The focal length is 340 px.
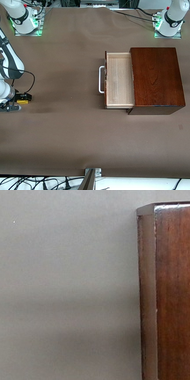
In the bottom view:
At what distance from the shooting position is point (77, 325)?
0.590 meters

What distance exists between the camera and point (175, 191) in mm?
543

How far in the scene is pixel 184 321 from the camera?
0.364 meters

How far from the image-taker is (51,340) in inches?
23.50

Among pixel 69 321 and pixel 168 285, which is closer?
pixel 168 285

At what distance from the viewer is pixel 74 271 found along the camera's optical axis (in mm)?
572

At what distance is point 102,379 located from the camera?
1.993 feet

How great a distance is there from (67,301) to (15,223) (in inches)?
6.15

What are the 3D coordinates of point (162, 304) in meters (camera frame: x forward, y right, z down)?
(0.361, 0.071, 0.021)

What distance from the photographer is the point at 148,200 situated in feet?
1.792

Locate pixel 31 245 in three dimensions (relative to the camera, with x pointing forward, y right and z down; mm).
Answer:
(566, -104, -65)

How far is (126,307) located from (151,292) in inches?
7.29

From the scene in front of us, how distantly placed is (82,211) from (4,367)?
1.000ft

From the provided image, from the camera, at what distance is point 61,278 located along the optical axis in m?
0.575

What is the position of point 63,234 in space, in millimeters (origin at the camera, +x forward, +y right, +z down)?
(561, -51, -84)

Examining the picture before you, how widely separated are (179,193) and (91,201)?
0.467 feet

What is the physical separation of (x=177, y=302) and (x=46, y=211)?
0.291m

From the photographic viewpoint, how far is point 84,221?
556 mm

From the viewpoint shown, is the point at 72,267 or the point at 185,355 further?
the point at 72,267

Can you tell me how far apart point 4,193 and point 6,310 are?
0.649ft
